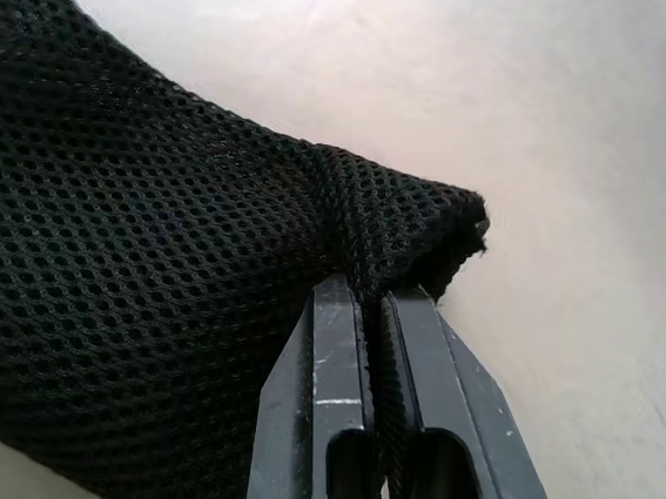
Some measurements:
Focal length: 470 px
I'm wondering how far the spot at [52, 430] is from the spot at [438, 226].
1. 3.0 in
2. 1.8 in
1. 3.0 in

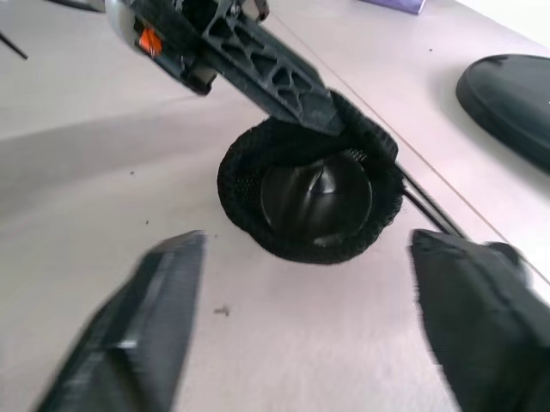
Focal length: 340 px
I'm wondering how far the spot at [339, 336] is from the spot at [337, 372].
0.7 in.

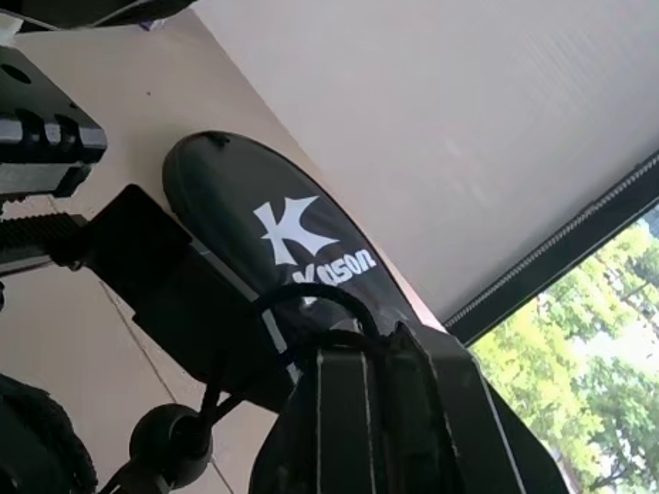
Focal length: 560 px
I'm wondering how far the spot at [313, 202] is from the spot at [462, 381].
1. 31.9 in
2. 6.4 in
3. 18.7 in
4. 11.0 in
3. 18.7 in

